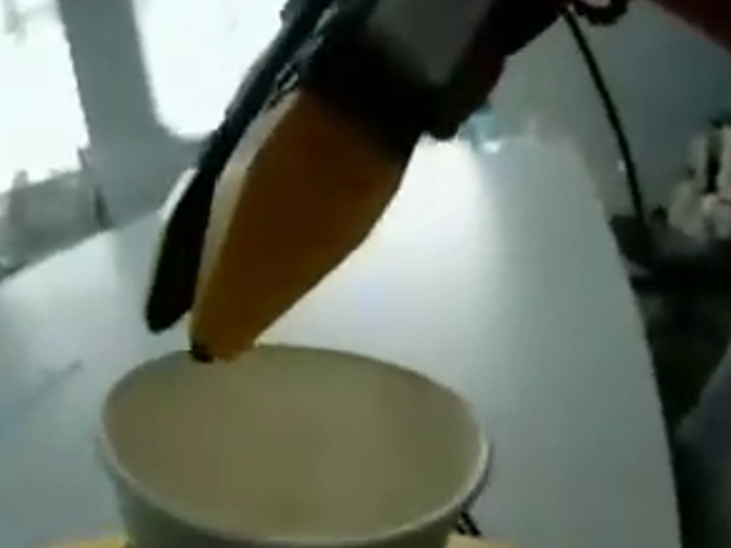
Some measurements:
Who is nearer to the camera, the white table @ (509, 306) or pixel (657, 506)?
Pixel (657, 506)
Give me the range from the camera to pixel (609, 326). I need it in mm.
454 mm
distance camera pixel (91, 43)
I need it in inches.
106.1 in
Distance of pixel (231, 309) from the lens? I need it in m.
0.096 m
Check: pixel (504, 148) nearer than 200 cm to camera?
Yes
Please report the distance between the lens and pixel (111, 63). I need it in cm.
270.6 cm
